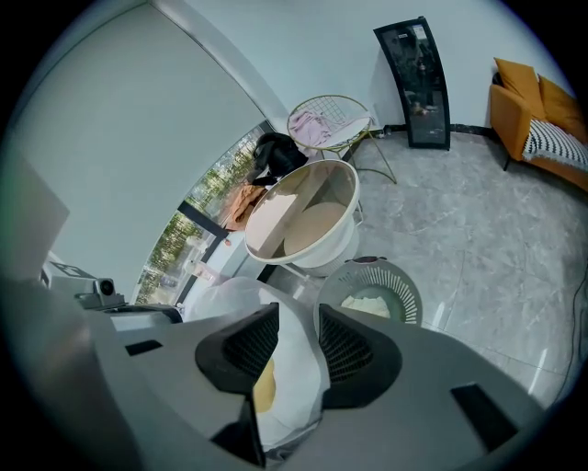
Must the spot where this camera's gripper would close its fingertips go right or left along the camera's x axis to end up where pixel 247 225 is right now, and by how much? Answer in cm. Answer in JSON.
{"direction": "left", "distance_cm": 26.0}

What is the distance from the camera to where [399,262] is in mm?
623

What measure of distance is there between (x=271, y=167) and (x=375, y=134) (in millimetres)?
1423

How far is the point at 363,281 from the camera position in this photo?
57.1 centimetres

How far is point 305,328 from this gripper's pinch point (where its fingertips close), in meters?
0.451

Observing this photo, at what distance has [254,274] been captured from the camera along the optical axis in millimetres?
980

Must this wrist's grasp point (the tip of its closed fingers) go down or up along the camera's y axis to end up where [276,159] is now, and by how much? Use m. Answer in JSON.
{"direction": "up", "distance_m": 0.562}

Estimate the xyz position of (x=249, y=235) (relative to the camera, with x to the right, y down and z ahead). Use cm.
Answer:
(-24.1, -0.6, 72.3)

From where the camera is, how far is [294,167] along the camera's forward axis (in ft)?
2.910

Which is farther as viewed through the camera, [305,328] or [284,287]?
[284,287]

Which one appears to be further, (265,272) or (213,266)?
(265,272)

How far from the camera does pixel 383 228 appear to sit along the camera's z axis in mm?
767

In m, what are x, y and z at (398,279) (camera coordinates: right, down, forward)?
(0.363, 0.150, 0.406)

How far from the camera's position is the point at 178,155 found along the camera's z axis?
0.631 m

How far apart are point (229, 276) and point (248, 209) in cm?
46.3

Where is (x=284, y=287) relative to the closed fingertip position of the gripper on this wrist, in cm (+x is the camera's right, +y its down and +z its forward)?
(-6.5, 31.8, 85.7)

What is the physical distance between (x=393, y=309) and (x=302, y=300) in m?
0.523

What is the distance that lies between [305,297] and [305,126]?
109.7 cm

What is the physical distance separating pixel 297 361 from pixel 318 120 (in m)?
1.227

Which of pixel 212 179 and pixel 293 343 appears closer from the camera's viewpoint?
pixel 293 343

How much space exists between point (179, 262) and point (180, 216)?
46.9 centimetres

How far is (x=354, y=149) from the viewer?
1.417 meters

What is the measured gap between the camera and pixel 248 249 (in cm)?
62.5

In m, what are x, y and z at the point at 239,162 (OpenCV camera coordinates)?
(-0.498, -0.668, 1.120)

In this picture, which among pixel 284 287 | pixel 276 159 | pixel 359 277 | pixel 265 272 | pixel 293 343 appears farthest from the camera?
pixel 265 272

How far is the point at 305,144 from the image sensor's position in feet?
2.476

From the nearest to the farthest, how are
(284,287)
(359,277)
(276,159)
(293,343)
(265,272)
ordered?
(293,343), (359,277), (276,159), (284,287), (265,272)
